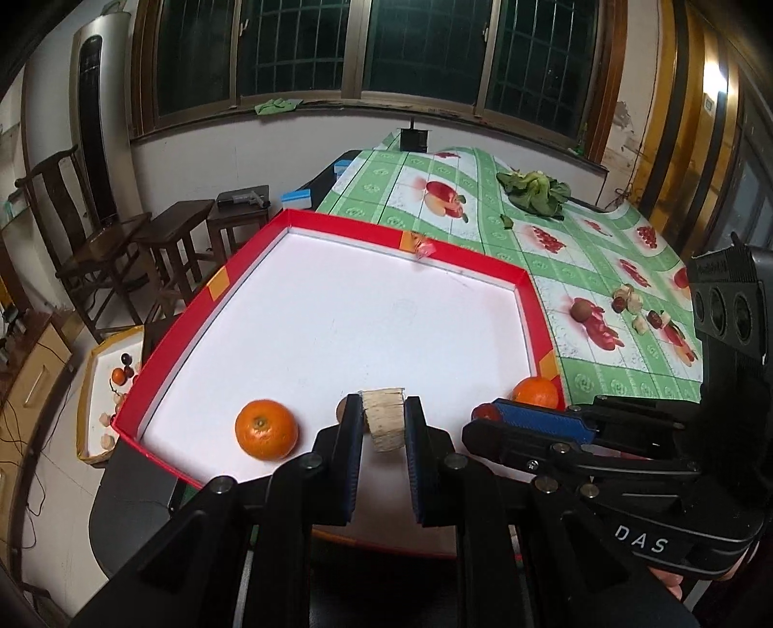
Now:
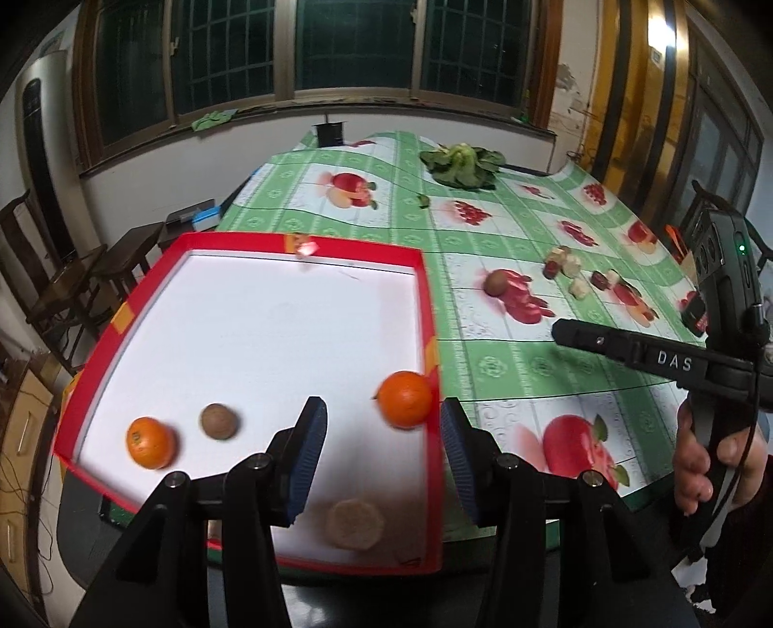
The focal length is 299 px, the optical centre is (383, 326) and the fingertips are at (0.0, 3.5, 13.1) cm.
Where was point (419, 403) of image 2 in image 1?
[554, 407]
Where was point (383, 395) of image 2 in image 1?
[522, 397]
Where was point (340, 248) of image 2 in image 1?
[456, 255]
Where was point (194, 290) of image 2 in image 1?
[298, 270]
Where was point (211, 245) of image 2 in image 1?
[315, 227]
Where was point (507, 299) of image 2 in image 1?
[588, 325]
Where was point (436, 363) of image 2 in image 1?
[557, 374]
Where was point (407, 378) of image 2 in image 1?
[542, 385]
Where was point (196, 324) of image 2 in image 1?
[307, 306]
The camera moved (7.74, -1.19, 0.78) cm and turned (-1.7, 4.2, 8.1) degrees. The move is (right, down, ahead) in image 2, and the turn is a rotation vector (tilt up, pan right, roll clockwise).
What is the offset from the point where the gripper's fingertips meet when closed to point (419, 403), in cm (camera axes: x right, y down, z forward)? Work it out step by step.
In image 1: (554, 407)
Lens distortion: too large to triangulate
Estimated depth ~ 16.0 cm
Right of the camera = (x - centre x) * depth / focal length = (419 - 383) * 16.0 / 299 = 1.9 cm
Down from the camera = (y - centre y) * depth / focal length = (403 - 326) * 16.0 / 299 = 4.1 cm
From the fingertips = (right, down, depth) - fingertips = (1.9, 4.1, 16.0) - (0.0, 3.5, 13.1) = (1.9, 0.6, 2.9) cm
Between the fingers? no
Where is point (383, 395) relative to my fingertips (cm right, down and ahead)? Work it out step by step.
In image 1: (522, 397)
Lens distortion: too large to triangulate
Estimated depth ~ 16.5 cm
Right of the camera = (x - centre x) * depth / focal length = (383 - 383) * 16.5 / 299 = 0.0 cm
Down from the camera = (y - centre y) * depth / focal length = (395 - 326) * 16.5 / 299 = 3.8 cm
From the fingertips = (right, down, depth) - fingertips = (0.0, 3.8, 16.5) - (0.0, 3.5, 13.1) = (0.0, 0.3, 3.4) cm
Between the fingers? no
